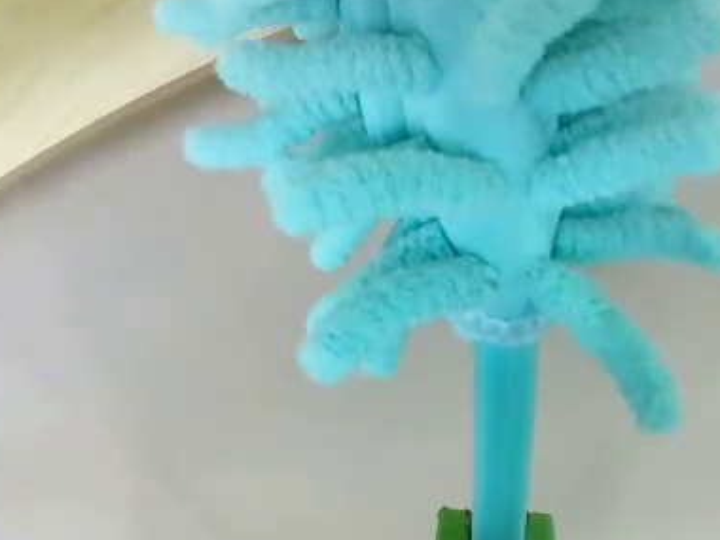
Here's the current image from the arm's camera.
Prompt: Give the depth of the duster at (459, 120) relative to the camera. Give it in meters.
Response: around 0.103 meters

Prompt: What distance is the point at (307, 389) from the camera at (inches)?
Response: around 13.9 inches

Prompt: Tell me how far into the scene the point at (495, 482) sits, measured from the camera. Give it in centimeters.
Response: around 11.1 centimeters

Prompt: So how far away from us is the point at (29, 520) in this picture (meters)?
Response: around 0.452 meters

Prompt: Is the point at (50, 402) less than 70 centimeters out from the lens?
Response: yep

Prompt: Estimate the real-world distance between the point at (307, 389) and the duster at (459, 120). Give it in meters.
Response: around 0.267 meters

